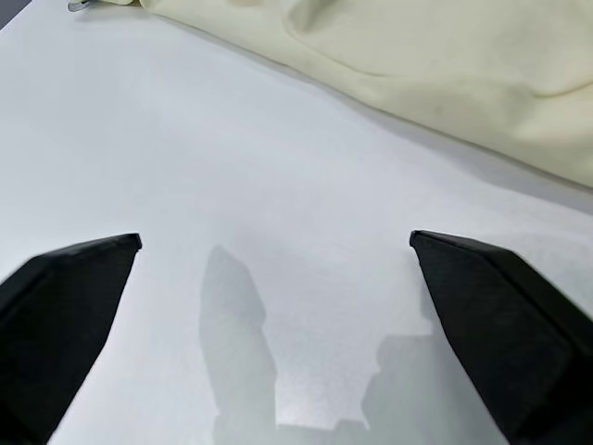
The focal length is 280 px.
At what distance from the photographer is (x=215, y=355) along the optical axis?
114mm

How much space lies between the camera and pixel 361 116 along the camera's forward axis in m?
0.15

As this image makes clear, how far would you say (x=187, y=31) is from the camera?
23.5cm

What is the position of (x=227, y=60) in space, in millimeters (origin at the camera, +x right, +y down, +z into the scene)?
(-50, -123, 198)

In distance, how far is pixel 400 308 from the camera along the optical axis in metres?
0.11

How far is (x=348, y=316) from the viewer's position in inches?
4.32

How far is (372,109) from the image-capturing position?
0.489ft

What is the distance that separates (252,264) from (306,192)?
0.04m

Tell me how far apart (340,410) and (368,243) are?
0.209ft

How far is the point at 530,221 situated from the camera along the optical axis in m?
0.11

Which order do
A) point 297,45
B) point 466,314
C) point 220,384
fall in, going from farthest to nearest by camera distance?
point 297,45
point 220,384
point 466,314

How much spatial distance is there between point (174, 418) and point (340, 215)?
106 mm

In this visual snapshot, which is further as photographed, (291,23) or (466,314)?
(291,23)

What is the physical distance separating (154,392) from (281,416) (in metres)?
0.05

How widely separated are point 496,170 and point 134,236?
144 mm

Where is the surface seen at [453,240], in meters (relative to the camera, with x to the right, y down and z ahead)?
(0.045, 0.001, 0.081)

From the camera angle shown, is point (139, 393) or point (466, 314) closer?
point (466, 314)

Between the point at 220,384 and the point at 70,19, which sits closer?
the point at 220,384

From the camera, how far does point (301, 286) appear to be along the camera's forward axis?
0.12 meters

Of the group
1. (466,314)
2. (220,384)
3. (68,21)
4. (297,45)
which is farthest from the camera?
(68,21)

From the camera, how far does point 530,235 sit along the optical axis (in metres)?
0.10

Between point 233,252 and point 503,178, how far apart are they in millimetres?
121

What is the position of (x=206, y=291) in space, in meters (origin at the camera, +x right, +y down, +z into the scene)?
(-0.042, 0.025, 0.128)
